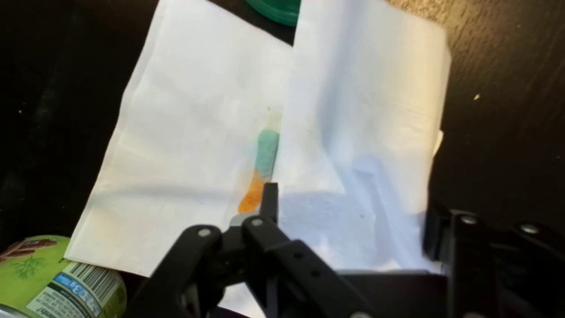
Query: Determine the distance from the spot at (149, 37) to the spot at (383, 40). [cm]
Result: I'd say 12.3 centimetres.
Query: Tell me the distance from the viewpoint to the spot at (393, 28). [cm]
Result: 16.6 centimetres.
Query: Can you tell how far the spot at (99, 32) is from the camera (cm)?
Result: It's about 17.4 centimetres away.
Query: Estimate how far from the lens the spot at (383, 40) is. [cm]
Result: I'd estimate 16.6 centimetres.
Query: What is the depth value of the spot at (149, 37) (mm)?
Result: Depth: 173 millimetres.
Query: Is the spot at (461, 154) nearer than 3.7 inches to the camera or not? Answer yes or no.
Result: no
